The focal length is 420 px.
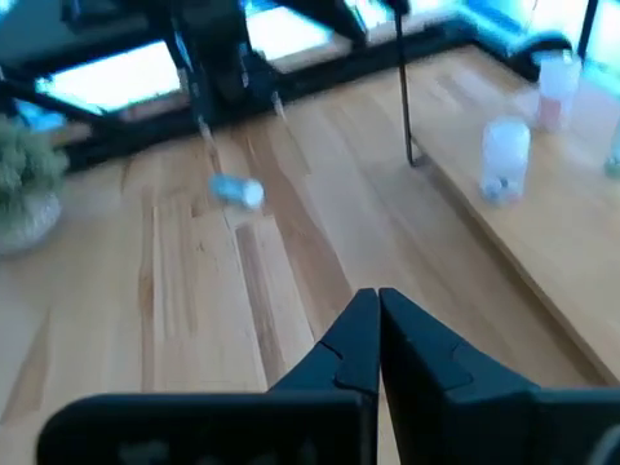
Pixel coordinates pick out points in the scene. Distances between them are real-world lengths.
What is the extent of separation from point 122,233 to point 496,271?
0.398m

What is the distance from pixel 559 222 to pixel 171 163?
465 millimetres

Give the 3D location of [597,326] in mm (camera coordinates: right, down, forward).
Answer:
(179, 59, 245)

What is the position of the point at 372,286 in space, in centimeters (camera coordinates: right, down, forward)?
(5.5, 4.7, 36.1)

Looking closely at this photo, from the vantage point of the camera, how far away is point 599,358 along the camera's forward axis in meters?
0.233

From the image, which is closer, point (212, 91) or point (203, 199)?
point (203, 199)

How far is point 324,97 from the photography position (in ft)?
1.986

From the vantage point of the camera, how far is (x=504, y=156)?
29.7 centimetres

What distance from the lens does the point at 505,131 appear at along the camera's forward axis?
0.299 meters

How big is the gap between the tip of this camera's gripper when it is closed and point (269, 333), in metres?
0.258

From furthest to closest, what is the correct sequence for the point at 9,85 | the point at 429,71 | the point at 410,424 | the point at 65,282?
the point at 429,71, the point at 9,85, the point at 65,282, the point at 410,424

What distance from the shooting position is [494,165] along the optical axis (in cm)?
30.7

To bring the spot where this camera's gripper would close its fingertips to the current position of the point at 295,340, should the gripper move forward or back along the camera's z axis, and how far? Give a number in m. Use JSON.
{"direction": "forward", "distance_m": 0.233}

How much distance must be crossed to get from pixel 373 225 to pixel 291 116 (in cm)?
25.1

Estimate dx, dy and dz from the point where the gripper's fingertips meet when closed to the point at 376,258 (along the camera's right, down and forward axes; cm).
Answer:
(4.3, 0.6, 27.3)

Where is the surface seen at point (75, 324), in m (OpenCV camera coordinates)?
(-0.218, 0.087, 0.407)

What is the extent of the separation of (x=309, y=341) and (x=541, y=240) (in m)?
0.195

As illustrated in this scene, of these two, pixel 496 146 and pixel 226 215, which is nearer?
pixel 496 146

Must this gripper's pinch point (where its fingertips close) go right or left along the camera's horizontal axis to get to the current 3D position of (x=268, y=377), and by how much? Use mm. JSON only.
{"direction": "left", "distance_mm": 51}

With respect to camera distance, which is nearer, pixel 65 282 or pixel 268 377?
pixel 268 377

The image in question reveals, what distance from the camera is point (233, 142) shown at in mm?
571

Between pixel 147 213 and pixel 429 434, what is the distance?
0.488m

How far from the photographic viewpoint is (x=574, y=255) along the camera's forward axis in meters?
0.284

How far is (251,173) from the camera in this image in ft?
1.683

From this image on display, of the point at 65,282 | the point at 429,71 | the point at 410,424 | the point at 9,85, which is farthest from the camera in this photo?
the point at 429,71

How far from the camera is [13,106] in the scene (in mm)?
549

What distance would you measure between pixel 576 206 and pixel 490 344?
129mm
